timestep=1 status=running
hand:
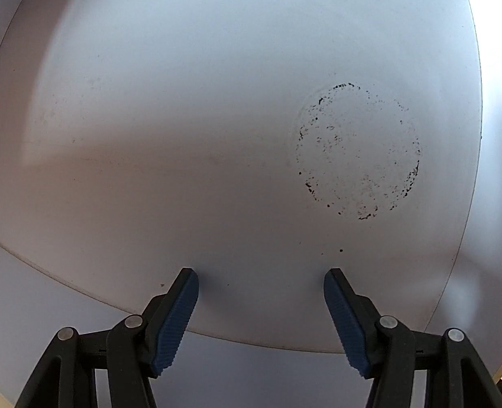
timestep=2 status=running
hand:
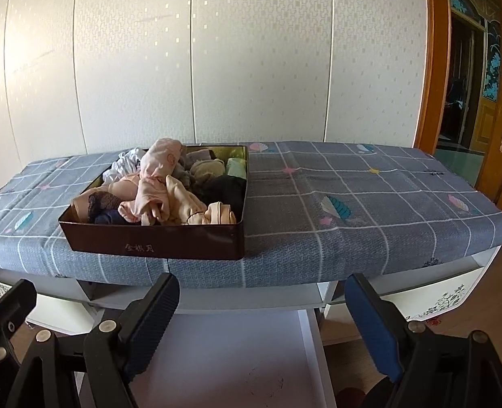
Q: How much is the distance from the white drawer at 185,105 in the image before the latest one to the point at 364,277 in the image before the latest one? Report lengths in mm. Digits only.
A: 133
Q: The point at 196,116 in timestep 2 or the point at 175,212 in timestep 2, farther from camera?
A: point at 196,116 in timestep 2
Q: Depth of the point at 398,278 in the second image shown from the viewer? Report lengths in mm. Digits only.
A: 430
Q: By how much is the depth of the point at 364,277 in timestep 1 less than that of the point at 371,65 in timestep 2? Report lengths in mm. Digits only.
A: 494
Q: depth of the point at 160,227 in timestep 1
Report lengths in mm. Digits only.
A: 128
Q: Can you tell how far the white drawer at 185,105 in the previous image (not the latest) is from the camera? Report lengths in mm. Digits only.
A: 115
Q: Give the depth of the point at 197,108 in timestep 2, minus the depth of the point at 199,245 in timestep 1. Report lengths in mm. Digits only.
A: 553
